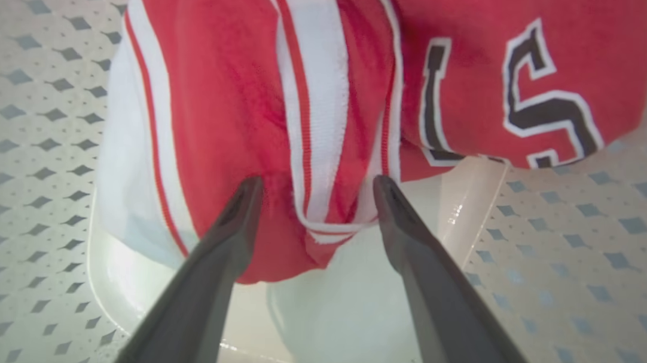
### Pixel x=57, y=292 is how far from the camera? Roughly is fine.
About 14 centimeters.

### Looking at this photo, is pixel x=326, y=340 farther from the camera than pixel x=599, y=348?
yes

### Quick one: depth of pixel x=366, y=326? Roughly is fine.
Its depth is about 17 centimeters.

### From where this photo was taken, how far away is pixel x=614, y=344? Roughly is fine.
The camera is 8 centimeters from pixel x=614, y=344.

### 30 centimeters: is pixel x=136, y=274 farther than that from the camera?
no

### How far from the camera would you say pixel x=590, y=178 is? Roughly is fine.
It's roughly 10 centimeters from the lens.

